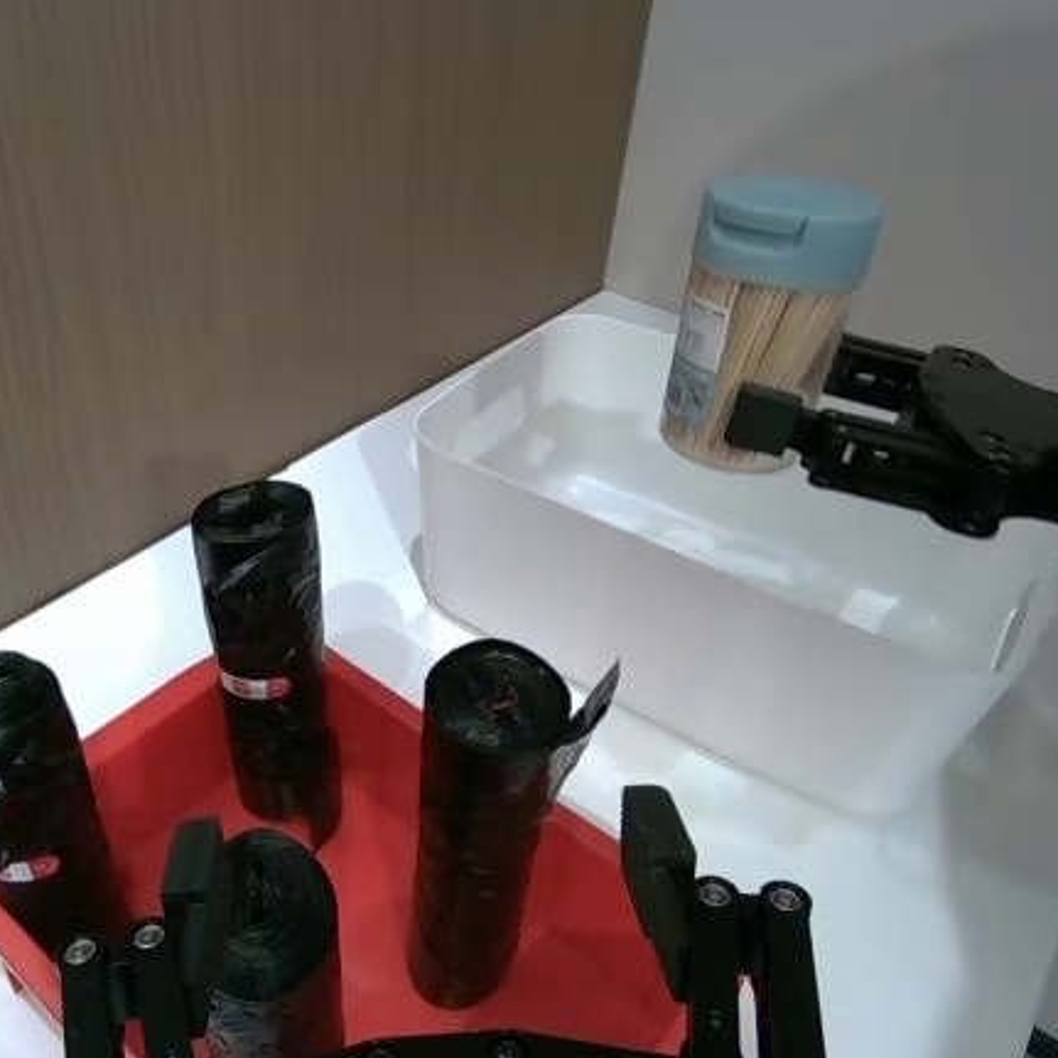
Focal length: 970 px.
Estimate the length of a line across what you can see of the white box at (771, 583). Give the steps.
Actual size ≈ 28.7 cm
Edges: (422, 411), (998, 695)
Size in pixels = √((998 - 422)² + (695 - 411)²) = 642 px
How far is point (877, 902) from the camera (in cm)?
41.5
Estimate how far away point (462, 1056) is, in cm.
12.9
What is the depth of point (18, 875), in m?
0.320
